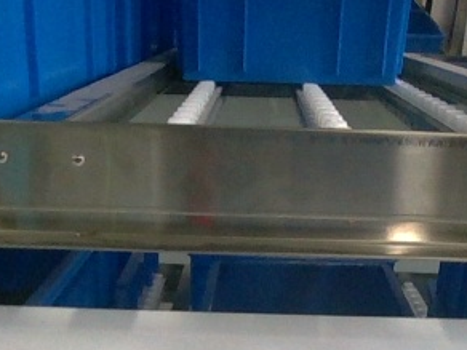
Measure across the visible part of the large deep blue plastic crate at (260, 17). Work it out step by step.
Real span ≈ 32.6 cm
Opposite edges: (179, 15), (406, 22)
Apparent span = √((406 - 179)² + (22 - 15)²) = 227 px
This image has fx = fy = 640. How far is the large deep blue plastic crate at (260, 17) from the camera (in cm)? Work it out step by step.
Depth = focal length · real span / apparent span = 640 · 32.6 / 227 = 91.9 cm
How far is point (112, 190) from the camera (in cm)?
47.8
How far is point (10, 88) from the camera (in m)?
0.528
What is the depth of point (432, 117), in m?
0.771
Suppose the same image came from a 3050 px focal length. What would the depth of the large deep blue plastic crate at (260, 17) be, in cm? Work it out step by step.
Depth = focal length · real span / apparent span = 3050 · 32.6 / 227 = 438.0 cm
